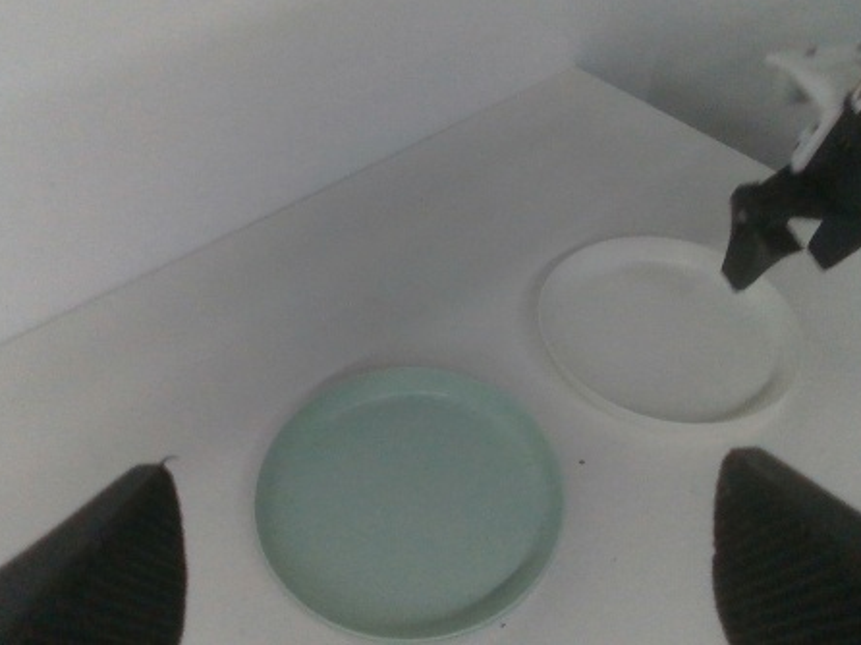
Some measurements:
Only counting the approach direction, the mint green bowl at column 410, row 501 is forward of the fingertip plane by 35.8 centimetres.
